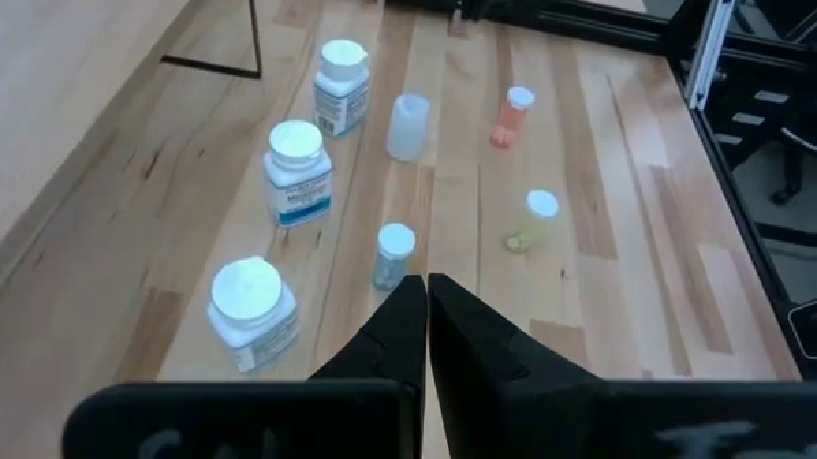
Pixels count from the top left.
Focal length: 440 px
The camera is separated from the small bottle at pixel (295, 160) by 32.0 centimeters.
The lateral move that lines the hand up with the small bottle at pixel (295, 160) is 7.4 centimeters left.
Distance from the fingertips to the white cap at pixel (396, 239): 20.5 centimeters.
